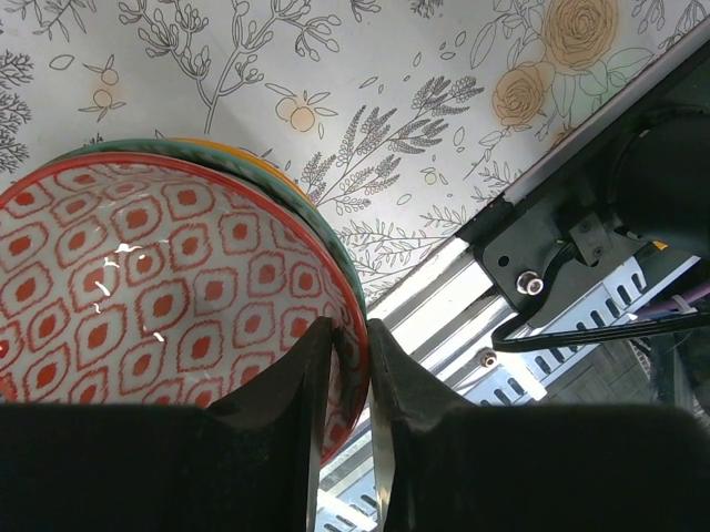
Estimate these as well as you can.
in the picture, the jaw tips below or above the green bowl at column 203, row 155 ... below
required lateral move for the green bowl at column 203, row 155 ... left
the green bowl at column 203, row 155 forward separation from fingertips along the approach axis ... 29 millimeters
